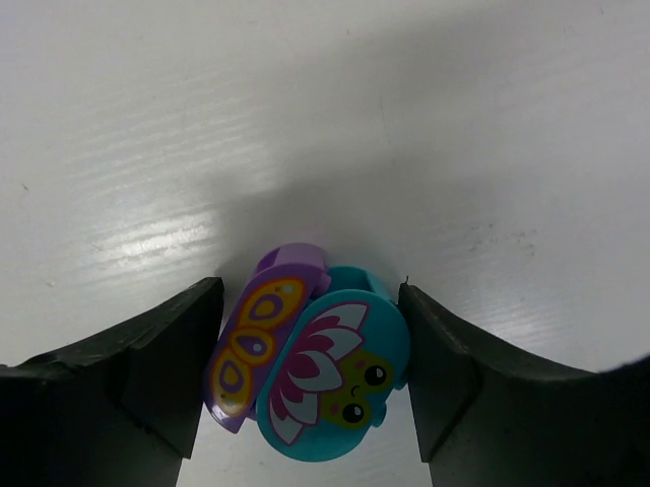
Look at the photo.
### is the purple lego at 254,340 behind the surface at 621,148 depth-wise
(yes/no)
No.

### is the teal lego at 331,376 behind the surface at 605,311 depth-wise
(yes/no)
No.

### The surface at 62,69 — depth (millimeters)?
Looks like 136mm.

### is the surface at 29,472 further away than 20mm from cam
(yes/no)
Yes.

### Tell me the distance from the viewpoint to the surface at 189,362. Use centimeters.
I'd say 11.9cm.

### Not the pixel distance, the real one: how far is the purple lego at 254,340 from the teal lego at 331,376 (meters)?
It's about 0.026m.

